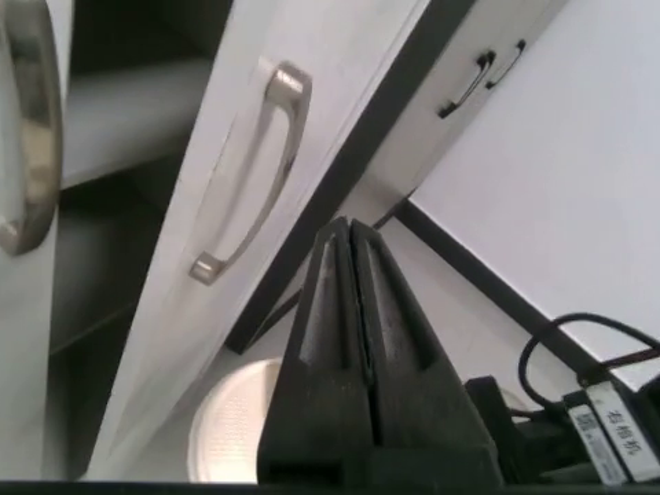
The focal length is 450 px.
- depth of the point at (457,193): 112 centimeters.
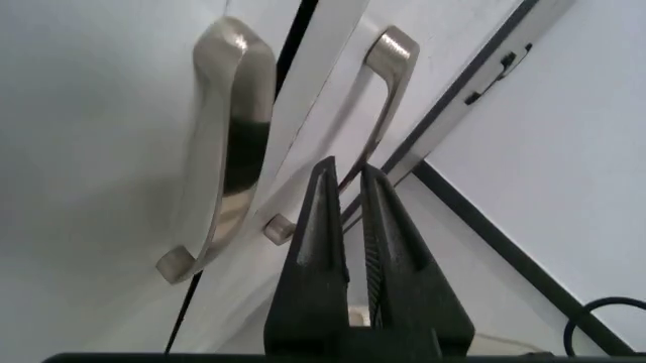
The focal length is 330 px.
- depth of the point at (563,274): 87 centimeters.
